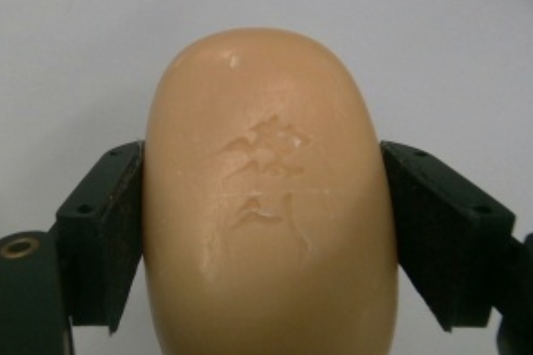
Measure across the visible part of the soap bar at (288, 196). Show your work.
Real size ≈ 5.3 cm
Endpoints: (144, 196), (388, 196)
Size in pixels = 388 − 144 = 244 px
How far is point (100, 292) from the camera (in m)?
0.069
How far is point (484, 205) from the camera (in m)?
0.068
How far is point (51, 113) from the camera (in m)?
0.192
